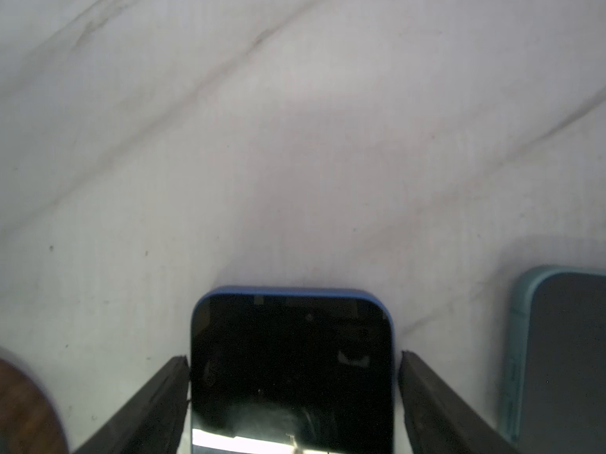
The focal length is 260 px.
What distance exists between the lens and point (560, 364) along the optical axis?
92 millimetres

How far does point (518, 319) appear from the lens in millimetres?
95

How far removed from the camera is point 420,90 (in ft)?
0.328

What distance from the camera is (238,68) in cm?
10.2

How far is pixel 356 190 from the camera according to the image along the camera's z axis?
0.332 feet

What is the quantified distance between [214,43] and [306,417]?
13.8 centimetres

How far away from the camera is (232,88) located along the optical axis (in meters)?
0.103

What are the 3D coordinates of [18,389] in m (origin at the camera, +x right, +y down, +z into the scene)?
(-0.115, 0.061, 0.102)

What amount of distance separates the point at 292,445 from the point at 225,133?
112 millimetres

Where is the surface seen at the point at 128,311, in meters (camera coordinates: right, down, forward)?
(-0.072, 0.032, 0.105)

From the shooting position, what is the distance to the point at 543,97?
9.8 cm

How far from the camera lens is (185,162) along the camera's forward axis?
0.340 ft

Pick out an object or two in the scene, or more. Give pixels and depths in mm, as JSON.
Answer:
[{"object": "marble worktop", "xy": [285, 153], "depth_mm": 102}, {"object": "teal-cased phone", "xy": [590, 369], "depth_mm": 92}]

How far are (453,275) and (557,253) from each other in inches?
1.44
